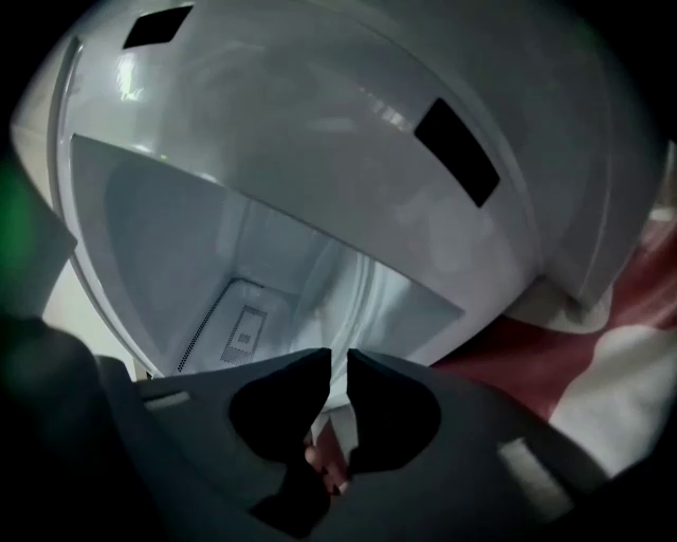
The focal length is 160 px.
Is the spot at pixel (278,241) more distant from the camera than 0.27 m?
Yes.
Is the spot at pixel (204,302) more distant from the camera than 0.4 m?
No.
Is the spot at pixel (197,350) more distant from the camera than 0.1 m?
Yes.
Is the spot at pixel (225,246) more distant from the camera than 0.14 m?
Yes.
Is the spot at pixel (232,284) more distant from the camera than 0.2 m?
Yes.
